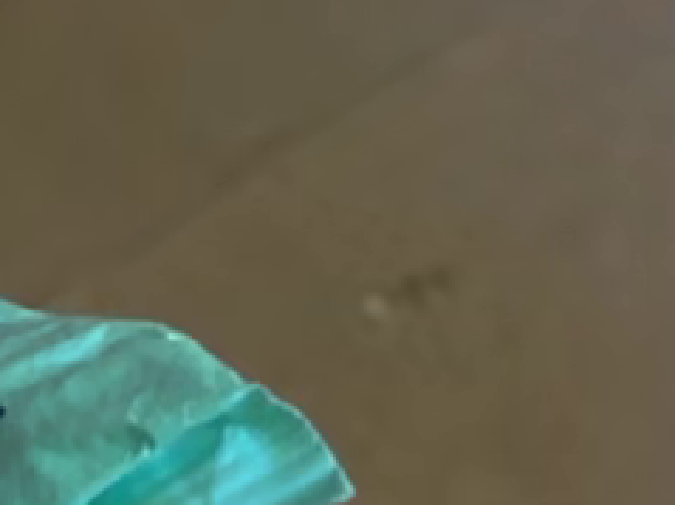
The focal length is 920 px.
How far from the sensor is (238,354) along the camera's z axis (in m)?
0.23

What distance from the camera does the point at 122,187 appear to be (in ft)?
0.70

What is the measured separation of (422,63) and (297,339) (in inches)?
2.74

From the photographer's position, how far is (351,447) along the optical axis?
235 millimetres

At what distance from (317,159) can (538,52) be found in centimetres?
4.7

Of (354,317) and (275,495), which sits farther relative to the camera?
(354,317)

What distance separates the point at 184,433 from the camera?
0.257ft

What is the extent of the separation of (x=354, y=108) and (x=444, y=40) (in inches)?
0.85

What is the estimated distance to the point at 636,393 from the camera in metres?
0.22

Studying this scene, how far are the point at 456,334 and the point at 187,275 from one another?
6.3 centimetres

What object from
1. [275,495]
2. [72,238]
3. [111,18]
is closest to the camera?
[275,495]

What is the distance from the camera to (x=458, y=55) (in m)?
0.20

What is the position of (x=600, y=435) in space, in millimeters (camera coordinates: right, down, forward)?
(59, 43, 226)

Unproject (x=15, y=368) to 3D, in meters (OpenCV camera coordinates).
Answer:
(-0.031, 0.011, 0.086)

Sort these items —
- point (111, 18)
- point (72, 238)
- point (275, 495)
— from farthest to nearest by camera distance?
point (72, 238), point (111, 18), point (275, 495)

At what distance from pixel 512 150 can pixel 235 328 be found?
74 millimetres

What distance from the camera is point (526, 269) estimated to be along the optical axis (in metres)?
0.21

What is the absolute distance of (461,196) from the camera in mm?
206

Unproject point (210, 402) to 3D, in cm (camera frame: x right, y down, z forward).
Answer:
(-1.1, 1.3, 8.0)

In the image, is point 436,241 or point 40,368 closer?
point 40,368

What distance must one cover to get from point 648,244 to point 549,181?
0.078 feet

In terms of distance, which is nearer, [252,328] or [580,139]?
[580,139]

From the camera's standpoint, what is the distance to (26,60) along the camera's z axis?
0.668 feet
